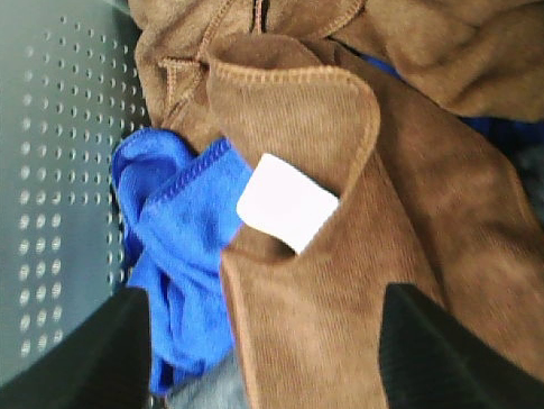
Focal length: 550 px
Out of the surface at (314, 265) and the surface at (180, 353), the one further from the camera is the surface at (180, 353).
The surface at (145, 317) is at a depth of 4.6 inches.
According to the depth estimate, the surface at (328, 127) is 7.5 inches from the camera.
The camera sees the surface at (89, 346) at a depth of 3.6 inches.
